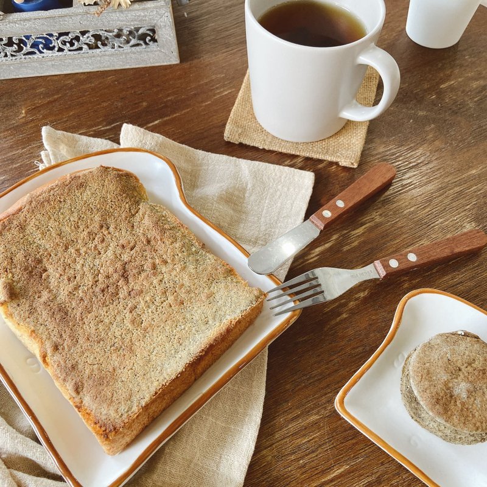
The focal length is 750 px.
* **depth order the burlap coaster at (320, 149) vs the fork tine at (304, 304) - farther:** the burlap coaster
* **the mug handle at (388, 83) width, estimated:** 3.4 cm
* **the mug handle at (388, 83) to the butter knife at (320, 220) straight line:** 10.2 cm
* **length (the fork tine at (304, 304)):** 3.4 cm
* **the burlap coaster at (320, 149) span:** 10.6 cm
